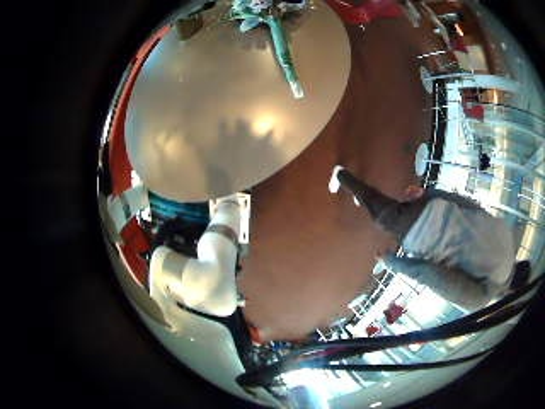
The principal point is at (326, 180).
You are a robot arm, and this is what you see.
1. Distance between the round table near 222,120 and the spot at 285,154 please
18.1 centimetres.
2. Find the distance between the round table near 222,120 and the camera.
22.8 centimetres.
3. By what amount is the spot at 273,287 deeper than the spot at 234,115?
105.3 centimetres.
